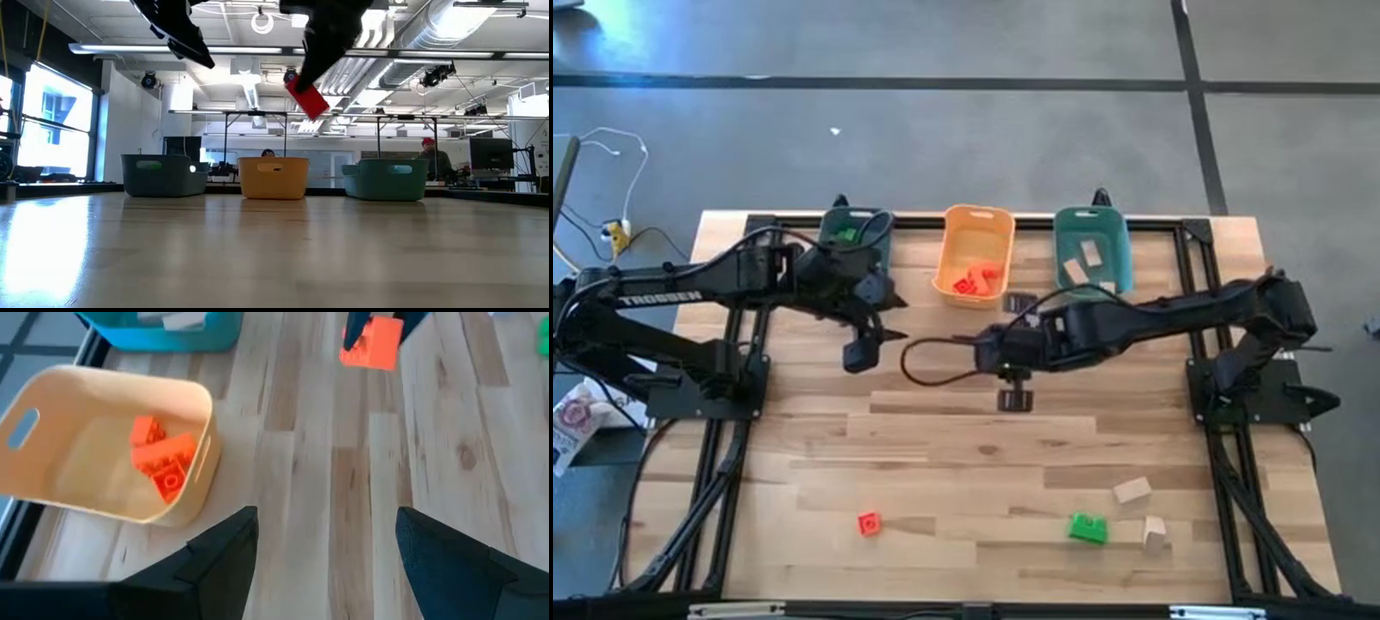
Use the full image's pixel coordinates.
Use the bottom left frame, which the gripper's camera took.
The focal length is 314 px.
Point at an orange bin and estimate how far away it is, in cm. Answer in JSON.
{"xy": [108, 445], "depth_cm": 37.2}
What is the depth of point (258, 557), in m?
0.317
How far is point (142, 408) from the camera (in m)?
0.368
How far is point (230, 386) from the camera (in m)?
0.406
